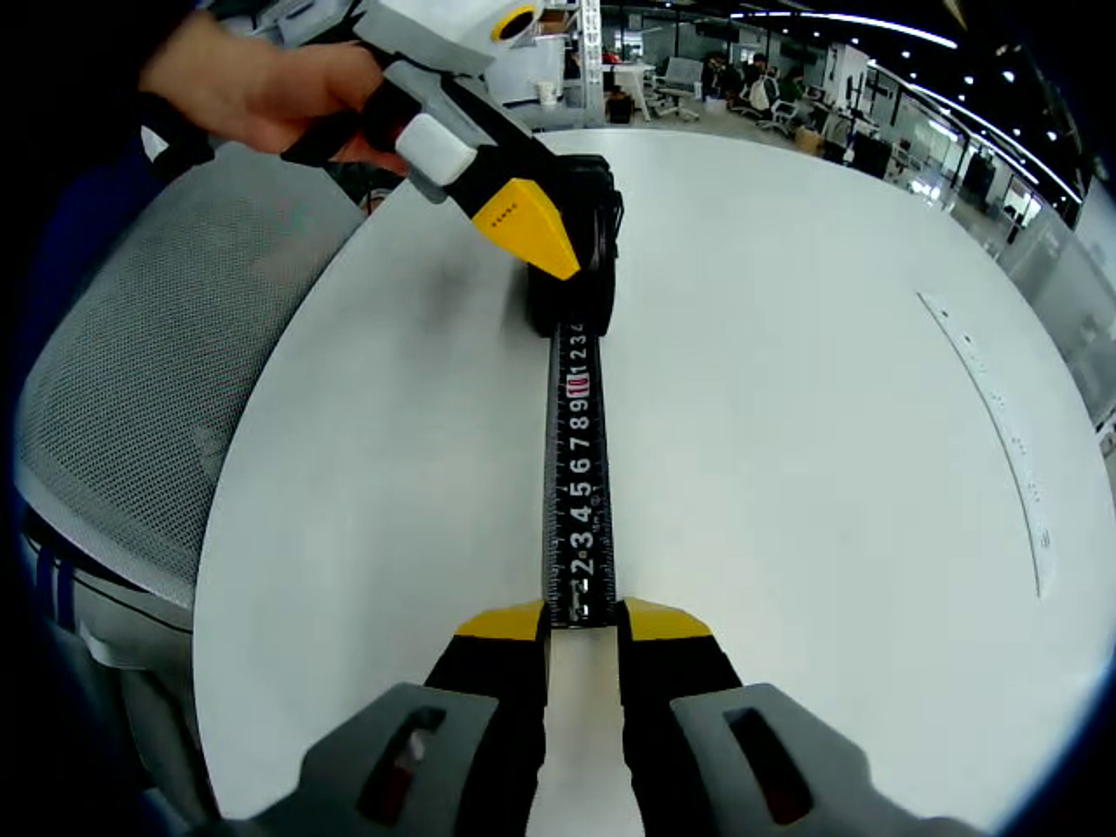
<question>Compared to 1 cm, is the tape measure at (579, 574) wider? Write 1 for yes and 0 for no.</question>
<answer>1</answer>
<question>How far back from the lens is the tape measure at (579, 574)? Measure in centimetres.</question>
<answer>11.6 cm</answer>
